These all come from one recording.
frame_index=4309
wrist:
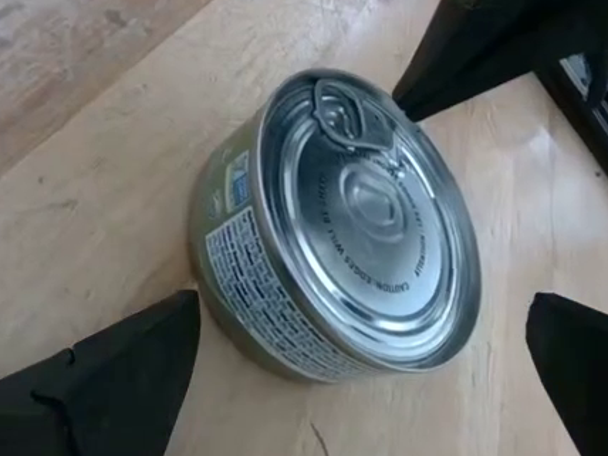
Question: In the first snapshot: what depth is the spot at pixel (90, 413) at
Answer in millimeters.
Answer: approximately 65 mm

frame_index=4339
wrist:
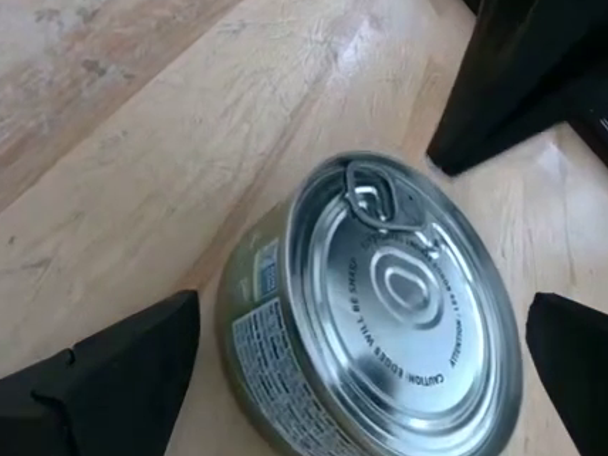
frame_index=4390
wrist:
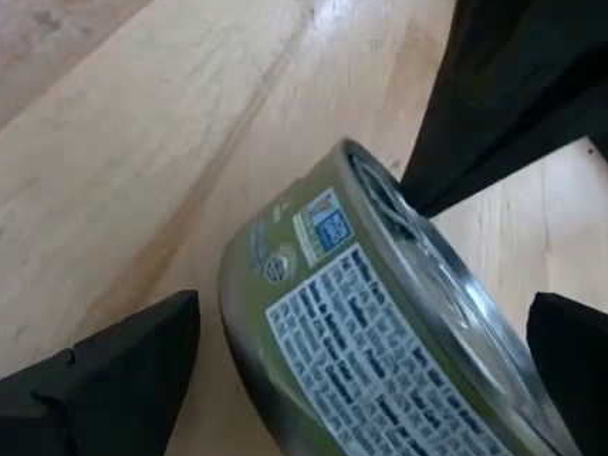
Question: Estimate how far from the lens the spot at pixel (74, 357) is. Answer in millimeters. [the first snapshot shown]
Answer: approximately 72 mm

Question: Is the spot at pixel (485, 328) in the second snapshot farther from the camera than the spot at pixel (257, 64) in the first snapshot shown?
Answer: no

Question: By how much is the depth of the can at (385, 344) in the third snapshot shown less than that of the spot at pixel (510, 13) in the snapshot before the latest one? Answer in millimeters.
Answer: 43 mm

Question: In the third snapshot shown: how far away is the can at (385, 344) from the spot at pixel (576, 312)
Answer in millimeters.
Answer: approximately 40 mm

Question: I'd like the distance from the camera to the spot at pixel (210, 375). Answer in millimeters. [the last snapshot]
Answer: approximately 109 mm

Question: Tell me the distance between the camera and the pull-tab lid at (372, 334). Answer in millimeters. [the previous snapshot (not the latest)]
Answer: approximately 99 mm

